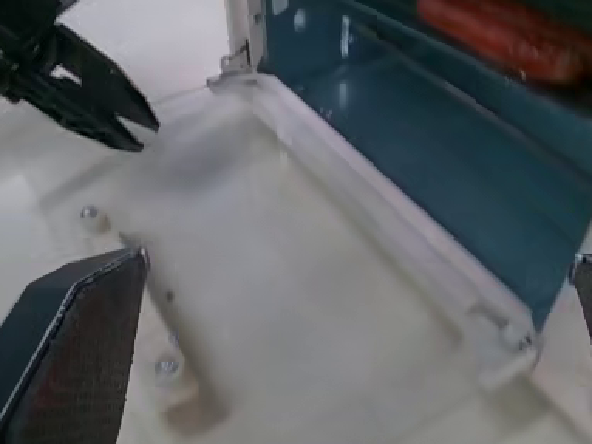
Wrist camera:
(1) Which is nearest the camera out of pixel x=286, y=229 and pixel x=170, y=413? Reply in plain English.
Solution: Closer: pixel x=170, y=413
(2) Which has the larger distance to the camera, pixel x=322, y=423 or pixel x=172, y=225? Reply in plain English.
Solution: Pixel x=172, y=225 sits farther back.
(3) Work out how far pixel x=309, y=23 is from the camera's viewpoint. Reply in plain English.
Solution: The camera is 38.1 cm from pixel x=309, y=23.
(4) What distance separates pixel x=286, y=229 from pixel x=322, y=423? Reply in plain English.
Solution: roughly 11.7 cm
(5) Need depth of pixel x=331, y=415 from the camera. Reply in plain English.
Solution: Maybe 25.9 cm.
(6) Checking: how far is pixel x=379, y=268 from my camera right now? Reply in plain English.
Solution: That's 31.5 cm.
